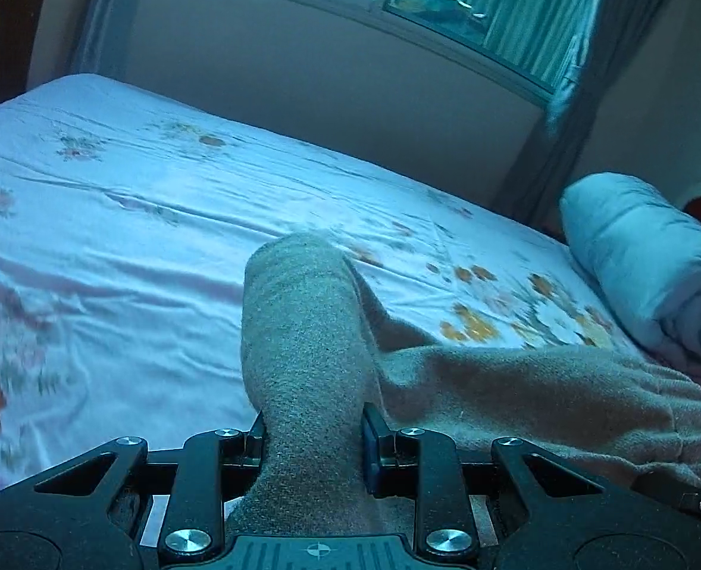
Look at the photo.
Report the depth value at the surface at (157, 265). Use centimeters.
about 46 cm
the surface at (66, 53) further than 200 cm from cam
no
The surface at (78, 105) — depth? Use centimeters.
about 78 cm
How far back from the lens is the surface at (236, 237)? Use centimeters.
about 57 cm
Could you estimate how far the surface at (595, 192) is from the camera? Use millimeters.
about 1086 mm
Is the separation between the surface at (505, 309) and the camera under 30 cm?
no
